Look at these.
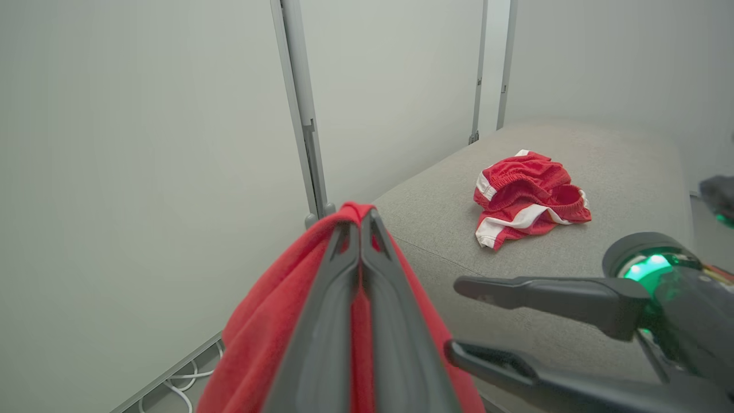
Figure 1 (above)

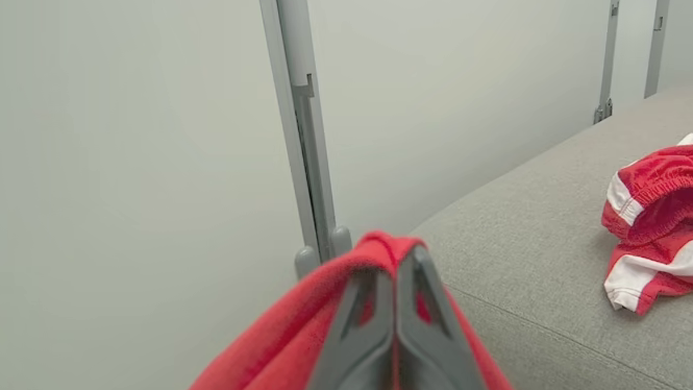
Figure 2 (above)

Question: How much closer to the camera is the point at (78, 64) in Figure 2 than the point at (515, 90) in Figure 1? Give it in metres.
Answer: 0.742 m

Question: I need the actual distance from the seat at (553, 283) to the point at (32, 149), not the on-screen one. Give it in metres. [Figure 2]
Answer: 0.530 m

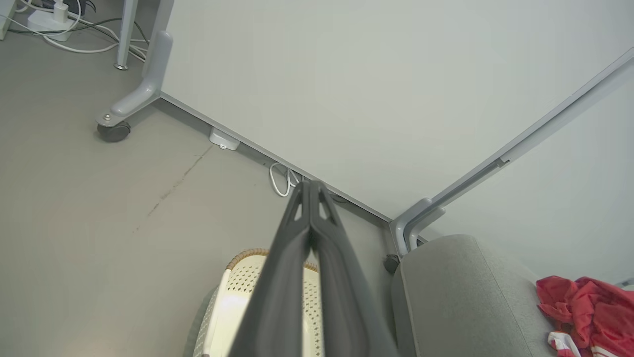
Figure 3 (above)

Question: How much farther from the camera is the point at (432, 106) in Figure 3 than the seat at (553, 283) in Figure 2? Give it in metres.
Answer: 0.210 m

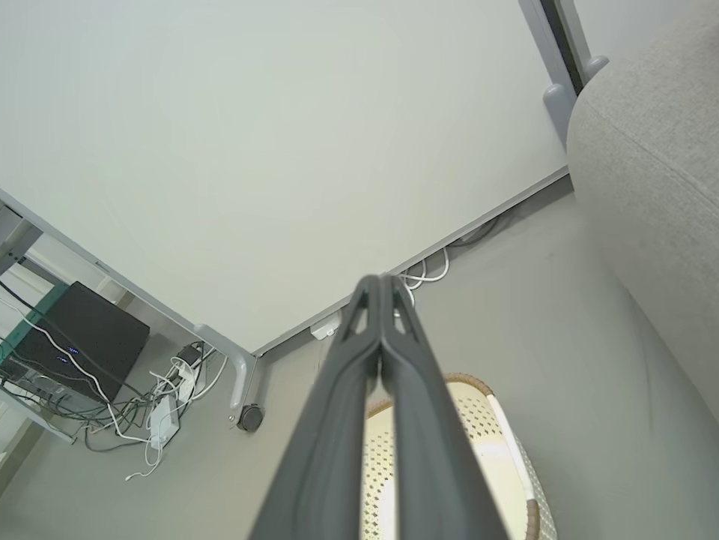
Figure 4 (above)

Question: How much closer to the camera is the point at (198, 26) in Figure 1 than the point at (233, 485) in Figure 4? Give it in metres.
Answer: 0.357 m

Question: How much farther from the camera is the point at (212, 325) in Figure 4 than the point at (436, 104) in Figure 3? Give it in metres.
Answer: 0.301 m

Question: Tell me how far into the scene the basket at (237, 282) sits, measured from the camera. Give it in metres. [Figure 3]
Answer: 0.485 m

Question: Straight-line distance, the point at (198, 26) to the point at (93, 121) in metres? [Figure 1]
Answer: 0.241 m

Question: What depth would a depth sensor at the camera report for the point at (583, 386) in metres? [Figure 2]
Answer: 0.395 m

